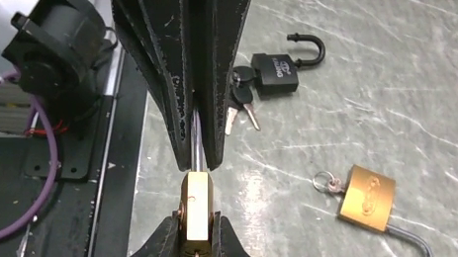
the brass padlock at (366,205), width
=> 2.0 in
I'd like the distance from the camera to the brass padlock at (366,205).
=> 16.6 in
